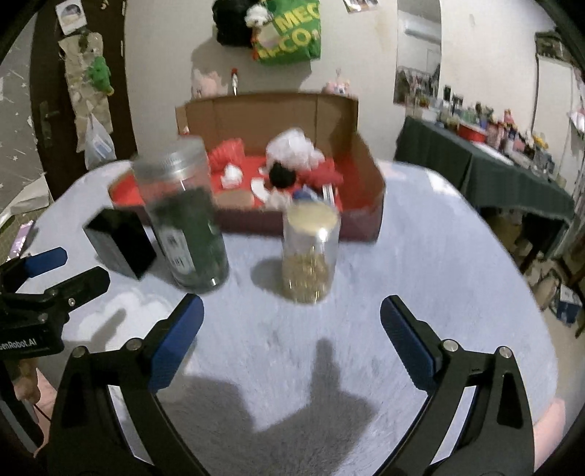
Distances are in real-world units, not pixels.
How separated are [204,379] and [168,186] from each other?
0.444ft

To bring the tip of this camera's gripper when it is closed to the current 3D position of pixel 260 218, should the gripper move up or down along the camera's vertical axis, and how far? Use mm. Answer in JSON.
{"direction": "up", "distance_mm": 53}

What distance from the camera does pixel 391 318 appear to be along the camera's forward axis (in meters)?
0.095

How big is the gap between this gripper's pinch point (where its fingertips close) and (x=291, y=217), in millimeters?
54

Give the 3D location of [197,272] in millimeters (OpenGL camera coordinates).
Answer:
(-76, -31, -172)

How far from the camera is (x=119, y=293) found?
18.3 centimetres

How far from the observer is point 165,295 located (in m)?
0.188

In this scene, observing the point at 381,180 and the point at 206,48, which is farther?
the point at 206,48

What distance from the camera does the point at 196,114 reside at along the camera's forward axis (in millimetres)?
405

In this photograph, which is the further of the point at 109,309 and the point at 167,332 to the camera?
the point at 109,309

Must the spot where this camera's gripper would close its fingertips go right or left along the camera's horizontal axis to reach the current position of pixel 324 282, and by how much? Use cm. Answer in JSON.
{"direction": "right", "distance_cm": 2.6}

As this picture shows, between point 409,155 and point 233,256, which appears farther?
point 409,155

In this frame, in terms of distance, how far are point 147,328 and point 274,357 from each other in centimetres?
11.4

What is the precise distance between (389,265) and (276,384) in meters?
0.160

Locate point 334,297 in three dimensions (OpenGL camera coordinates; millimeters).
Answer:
(39, -56, -191)

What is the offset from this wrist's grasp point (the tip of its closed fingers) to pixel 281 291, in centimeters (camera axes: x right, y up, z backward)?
(-0.9, -1.5, -6.8)

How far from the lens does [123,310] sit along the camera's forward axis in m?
0.167

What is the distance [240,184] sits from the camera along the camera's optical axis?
1.136 feet

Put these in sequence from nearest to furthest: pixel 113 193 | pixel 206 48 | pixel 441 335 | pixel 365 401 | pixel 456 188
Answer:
pixel 365 401 < pixel 441 335 < pixel 113 193 < pixel 456 188 < pixel 206 48

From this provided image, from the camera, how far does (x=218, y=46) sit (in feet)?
2.992

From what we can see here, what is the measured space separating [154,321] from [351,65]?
134.9 centimetres

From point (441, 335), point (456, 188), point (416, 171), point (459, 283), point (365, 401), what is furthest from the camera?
point (456, 188)

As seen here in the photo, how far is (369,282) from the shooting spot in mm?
202

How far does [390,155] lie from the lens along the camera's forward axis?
125.5 cm

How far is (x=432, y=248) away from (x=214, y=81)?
4.346 feet

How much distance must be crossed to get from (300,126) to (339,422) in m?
0.450

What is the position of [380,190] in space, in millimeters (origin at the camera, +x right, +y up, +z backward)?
(89, 43, -208)
